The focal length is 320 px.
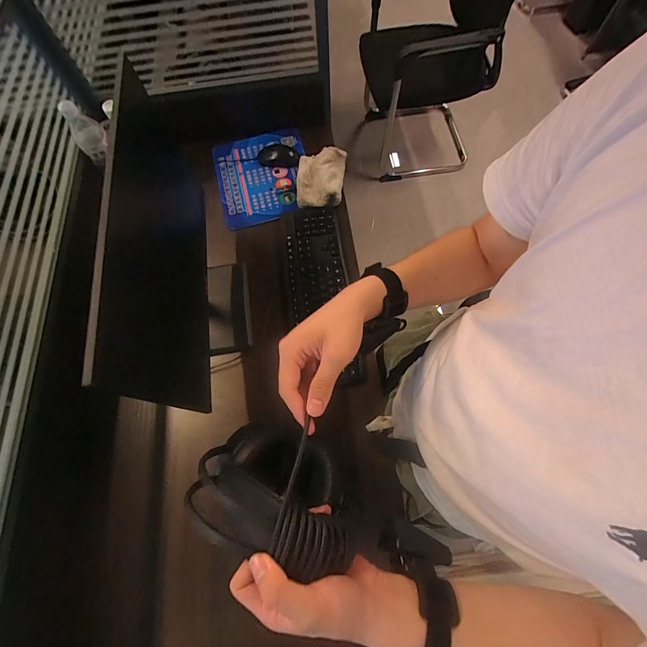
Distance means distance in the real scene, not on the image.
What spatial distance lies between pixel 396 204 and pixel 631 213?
1.666m

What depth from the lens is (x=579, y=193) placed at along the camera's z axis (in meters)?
0.221

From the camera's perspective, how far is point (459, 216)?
183.1cm

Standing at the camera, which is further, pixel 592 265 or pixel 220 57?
pixel 220 57

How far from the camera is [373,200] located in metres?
1.691

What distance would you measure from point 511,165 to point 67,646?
2.844 ft

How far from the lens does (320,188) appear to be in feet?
2.597

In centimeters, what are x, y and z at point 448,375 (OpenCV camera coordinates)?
(13.2, 5.5, 34.2)

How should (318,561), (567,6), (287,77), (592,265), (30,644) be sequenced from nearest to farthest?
(592,265)
(318,561)
(30,644)
(287,77)
(567,6)

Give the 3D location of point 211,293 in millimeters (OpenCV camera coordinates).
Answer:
(-253, -67, 727)

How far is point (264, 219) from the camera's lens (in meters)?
0.819

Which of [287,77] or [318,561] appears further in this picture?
[287,77]

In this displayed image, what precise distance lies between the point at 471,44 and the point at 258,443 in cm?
147.6

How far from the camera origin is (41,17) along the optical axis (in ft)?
2.036

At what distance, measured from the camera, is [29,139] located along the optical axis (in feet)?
2.316

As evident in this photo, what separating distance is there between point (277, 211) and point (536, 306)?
70.1 centimetres

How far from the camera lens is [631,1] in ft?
4.337

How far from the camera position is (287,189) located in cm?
84.4

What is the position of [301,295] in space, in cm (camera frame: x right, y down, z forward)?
(-4.9, -6.4, 72.9)

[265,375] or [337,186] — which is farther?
[337,186]

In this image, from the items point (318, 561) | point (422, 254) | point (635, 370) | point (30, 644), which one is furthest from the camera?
point (30, 644)

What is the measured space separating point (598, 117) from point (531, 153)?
0.211 ft

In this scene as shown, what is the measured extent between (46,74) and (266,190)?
504 millimetres
